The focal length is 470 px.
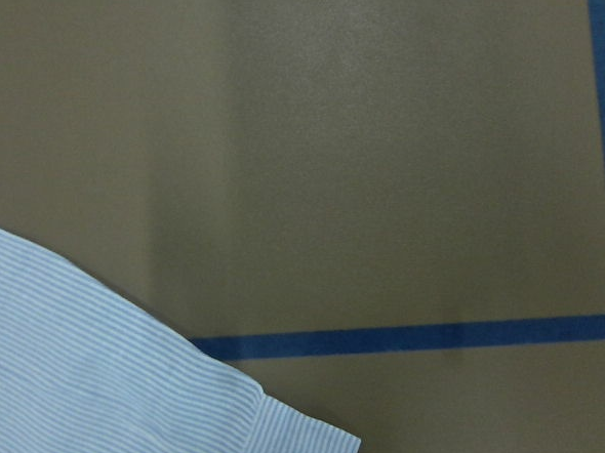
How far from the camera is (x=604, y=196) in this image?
0.19 m

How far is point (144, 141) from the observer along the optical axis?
205 millimetres

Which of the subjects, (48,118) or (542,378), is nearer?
(542,378)

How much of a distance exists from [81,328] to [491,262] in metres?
0.17

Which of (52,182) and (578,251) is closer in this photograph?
(578,251)

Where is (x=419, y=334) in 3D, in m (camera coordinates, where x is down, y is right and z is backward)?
(0.044, 0.048, -0.192)

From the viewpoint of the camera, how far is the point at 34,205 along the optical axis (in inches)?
8.25

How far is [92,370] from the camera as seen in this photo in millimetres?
203

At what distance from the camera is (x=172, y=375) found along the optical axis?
7.81 inches

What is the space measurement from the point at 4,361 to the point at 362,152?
0.586ft

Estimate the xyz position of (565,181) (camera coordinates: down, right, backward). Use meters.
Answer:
(-0.018, 0.105, -0.188)

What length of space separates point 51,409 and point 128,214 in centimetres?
8.9

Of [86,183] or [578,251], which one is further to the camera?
[86,183]

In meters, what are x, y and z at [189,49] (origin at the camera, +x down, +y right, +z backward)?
(-0.077, -0.049, -0.205)

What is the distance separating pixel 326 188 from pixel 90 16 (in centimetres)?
13.0

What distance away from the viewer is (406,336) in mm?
192

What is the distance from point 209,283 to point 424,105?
0.382 ft

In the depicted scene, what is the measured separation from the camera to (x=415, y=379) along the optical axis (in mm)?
192

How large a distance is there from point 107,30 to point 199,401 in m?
0.17

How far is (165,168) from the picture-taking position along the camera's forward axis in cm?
20.4

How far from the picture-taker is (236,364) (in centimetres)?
20.0
